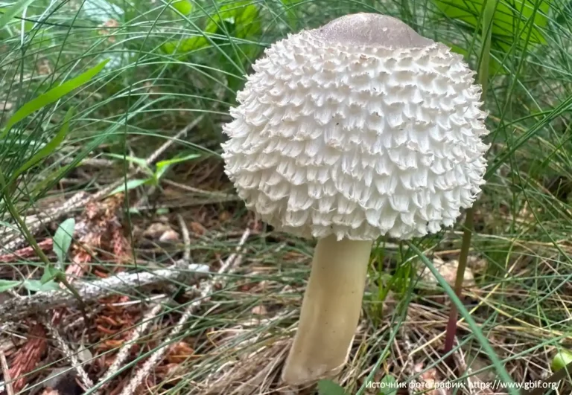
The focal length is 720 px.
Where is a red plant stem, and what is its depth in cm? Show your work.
Location: (459, 280)
Edge pixels: (447, 352), (471, 207)
Apparent size = sqrt((471 - 447)^2 + (352 - 207)^2) = 147 px
Real size ≈ 3.7 cm
Depth = focal length * real size / apparent size = 720 * 3.7 / 147 = 18.1 cm
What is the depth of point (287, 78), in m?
0.151
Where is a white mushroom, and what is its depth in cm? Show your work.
Location: (354, 159)
Edge pixels: (300, 382), (386, 16)
Apparent size = sqrt((386 - 300)^2 + (382 - 16)^2) = 376 px
Real size ≈ 7.9 cm
Depth = focal length * real size / apparent size = 720 * 7.9 / 376 = 15.1 cm
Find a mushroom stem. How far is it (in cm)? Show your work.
Location: (328, 310)
Edge pixels: (306, 383), (351, 240)
Apparent size = sqrt((351 - 306)^2 + (383 - 240)^2) = 150 px
Real size ≈ 3.7 cm
Depth = focal length * real size / apparent size = 720 * 3.7 / 150 = 17.8 cm
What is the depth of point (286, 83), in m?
0.151
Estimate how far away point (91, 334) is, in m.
0.195
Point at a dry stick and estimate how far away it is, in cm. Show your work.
Location: (69, 355)
Edge pixels: (45, 320), (91, 387)
Apparent size = sqrt((91 - 45)^2 + (387 - 320)^2) = 81 px
Real size ≈ 2.0 cm
Depth = focal length * real size / apparent size = 720 * 2.0 / 81 = 17.8 cm
